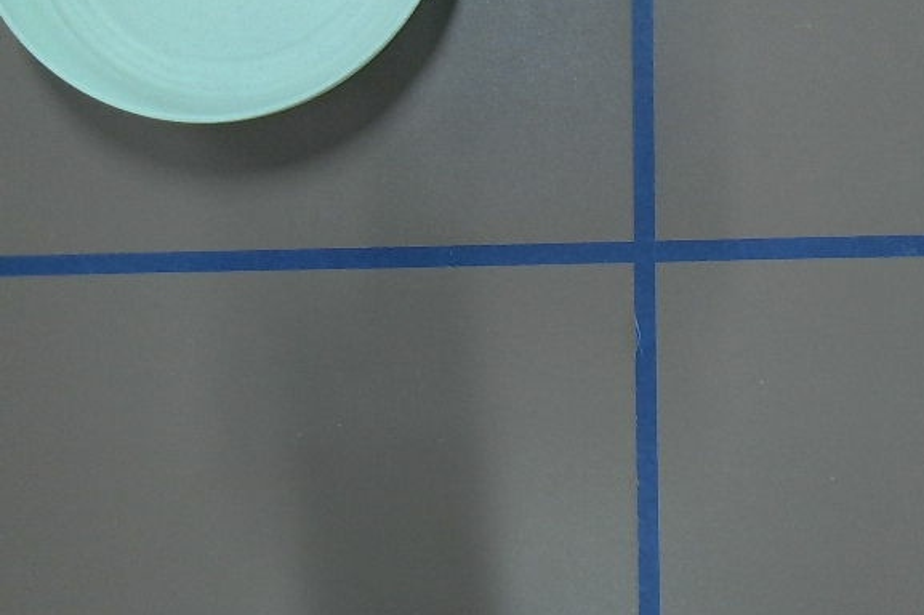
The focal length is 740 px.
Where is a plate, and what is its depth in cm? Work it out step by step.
Location: (183, 44)
Edges: (23, 44), (386, 44)
Span in pixels = 386 − 23 = 363 px
Actual span ≈ 16.6 cm
Distance = focal length × actual span / span in pixels = 740 × 16.6 / 363 = 33.8 cm
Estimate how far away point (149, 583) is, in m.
0.368
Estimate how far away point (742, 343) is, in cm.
35.6
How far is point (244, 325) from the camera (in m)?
0.364
